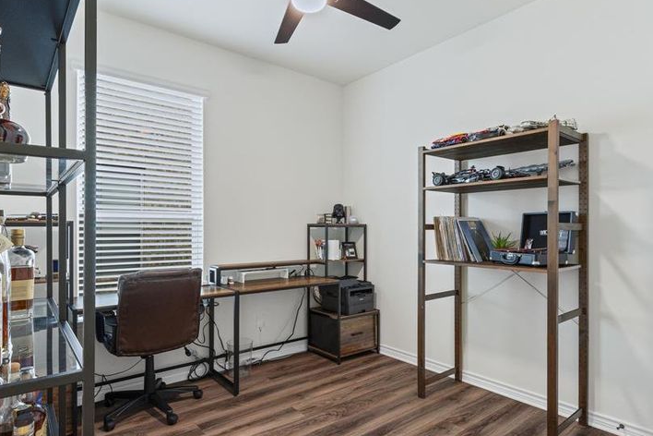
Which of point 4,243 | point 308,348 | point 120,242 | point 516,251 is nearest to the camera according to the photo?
point 4,243

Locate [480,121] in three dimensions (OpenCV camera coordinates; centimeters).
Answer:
(120, -75, 318)

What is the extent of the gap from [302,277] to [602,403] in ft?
8.17

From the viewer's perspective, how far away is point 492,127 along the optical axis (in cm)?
281

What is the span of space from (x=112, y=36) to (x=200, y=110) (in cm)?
80

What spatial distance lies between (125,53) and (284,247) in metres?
2.07

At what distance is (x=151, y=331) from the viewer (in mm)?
2492

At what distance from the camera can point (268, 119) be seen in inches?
152

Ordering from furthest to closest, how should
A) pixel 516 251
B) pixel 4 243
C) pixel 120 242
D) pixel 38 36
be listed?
pixel 120 242
pixel 516 251
pixel 38 36
pixel 4 243

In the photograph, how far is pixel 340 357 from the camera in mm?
3630

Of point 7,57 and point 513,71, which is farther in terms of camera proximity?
point 513,71

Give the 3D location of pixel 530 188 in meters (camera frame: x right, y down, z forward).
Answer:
(1.42, -0.20, 2.83)

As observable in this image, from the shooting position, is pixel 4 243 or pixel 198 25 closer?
pixel 4 243

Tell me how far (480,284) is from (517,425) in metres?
1.00

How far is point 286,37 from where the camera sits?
2.65 meters

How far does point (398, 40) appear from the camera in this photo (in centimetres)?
341

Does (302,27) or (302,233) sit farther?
(302,233)

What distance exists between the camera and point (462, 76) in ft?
10.8

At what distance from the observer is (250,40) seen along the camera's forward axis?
3.40 metres

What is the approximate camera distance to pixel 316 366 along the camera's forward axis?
11.7 feet

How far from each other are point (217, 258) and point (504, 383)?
2.48 metres

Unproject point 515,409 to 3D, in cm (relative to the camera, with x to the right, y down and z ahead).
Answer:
(128, 130, 274)

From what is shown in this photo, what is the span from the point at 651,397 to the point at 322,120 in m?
3.42
